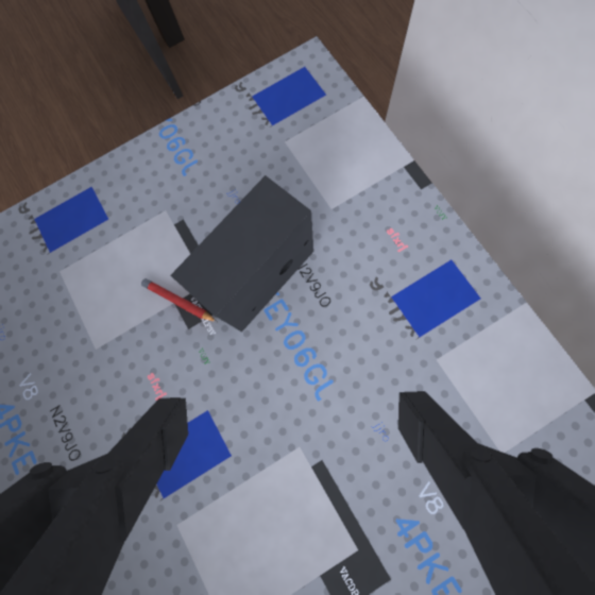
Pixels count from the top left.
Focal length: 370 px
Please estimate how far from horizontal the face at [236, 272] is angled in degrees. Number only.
0
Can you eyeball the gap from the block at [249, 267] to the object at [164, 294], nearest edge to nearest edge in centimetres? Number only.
1.0
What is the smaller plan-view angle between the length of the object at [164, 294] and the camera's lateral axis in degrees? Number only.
28
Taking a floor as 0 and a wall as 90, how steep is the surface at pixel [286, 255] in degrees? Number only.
89
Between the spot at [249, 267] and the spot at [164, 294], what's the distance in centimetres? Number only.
18.7
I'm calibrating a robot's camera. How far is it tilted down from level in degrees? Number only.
77
